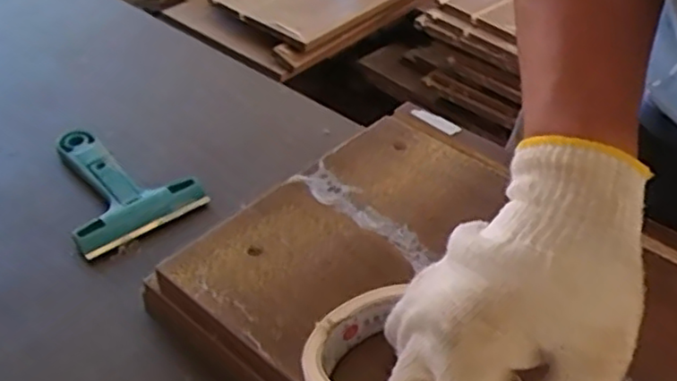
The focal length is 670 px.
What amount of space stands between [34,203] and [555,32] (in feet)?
1.315

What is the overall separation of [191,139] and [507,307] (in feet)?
1.276

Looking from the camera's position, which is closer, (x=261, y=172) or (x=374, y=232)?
(x=374, y=232)

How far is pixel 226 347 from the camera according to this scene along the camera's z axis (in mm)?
383

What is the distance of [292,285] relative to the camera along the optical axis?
39.3cm

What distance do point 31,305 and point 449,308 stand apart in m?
0.296

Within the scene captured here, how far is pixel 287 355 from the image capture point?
357mm

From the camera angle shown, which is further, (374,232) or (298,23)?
(298,23)

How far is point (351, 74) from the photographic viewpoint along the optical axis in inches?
61.80

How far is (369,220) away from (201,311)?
12.3cm

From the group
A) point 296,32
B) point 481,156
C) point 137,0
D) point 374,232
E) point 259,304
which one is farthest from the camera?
point 137,0

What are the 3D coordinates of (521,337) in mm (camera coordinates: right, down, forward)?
(73, 59, 268)

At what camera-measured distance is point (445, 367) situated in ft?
0.912

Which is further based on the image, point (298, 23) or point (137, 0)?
point (137, 0)

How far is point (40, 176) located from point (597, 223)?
1.434 ft

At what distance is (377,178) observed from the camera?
473 mm

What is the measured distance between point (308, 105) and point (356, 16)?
0.778 metres

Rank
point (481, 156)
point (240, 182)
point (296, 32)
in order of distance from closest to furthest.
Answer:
point (481, 156) < point (240, 182) < point (296, 32)

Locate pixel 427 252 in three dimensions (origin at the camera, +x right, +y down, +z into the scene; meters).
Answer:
(0.055, 0.039, 0.418)

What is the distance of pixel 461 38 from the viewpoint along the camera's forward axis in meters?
1.295

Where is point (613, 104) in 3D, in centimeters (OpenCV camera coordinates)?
(12.3, -3.9, 30.0)

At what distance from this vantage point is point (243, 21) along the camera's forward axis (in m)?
1.323

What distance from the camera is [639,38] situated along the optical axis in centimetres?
31.6
